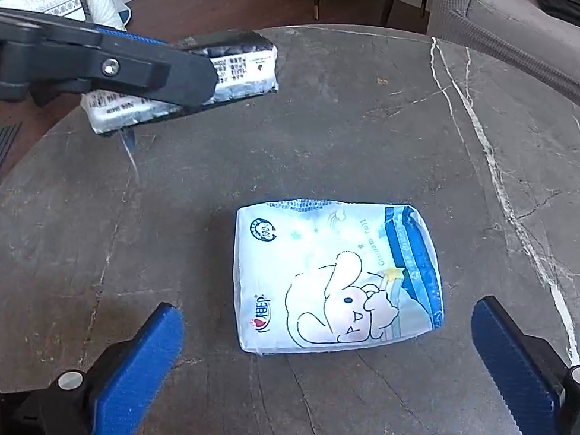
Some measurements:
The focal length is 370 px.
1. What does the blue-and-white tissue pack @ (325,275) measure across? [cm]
7.5 centimeters
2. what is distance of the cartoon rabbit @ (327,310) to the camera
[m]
0.121 meters
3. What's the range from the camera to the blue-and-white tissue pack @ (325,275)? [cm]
13.0 centimeters
